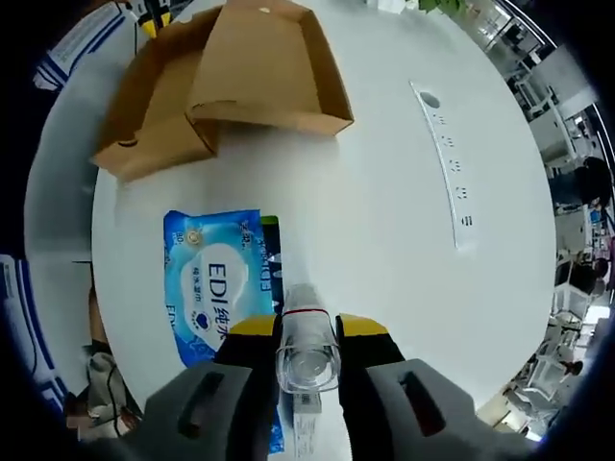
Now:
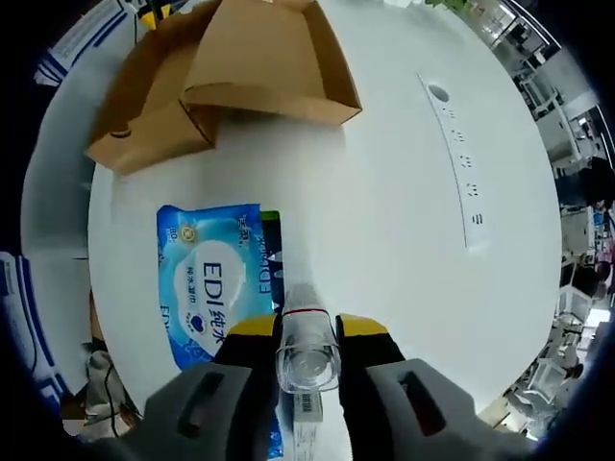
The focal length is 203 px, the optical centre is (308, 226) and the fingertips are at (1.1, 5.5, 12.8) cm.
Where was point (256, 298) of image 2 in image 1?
[257, 295]
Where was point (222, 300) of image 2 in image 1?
[226, 298]
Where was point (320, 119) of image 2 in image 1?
[314, 130]
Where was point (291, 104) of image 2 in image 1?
[287, 117]
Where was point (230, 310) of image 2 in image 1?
[233, 308]
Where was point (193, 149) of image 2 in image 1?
[196, 157]
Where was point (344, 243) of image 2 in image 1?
[339, 246]
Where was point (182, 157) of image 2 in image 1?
[185, 164]
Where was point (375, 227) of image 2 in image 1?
[367, 231]
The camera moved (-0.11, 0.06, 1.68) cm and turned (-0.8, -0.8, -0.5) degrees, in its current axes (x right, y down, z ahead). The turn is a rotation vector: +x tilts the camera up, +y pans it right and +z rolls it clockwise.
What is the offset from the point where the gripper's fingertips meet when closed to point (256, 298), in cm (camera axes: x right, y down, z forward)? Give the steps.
In image 1: (257, 295)
Lens distortion: small
Corrected for the turn = (257, 295) rotated by (0.8, 0.8, 0.5) degrees = (260, 291)
Parallax in y = 291 - 298 = -7 px, too small to triangulate
Depth ≈ 14.8 cm
Right of the camera ≈ -4.1 cm
Down from the camera ≈ 5.6 cm
Offset = (right, down, depth) - fingertips = (-4.1, 5.6, 14.8) - (1.1, 5.5, 12.8) = (-5.2, 0.1, 2.0) cm
If I closed now, would that point be between the fingertips? no
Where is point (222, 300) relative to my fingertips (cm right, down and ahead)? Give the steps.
In image 1: (226, 298)
Lens distortion: too large to triangulate
Depth ≈ 14.8 cm
Right of the camera ≈ -7.0 cm
Down from the camera ≈ 6.0 cm
Offset = (right, down, depth) - fingertips = (-7.0, 6.0, 14.8) - (1.1, 5.5, 12.8) = (-8.1, 0.5, 2.0) cm
If I closed now, would that point be between the fingertips? no
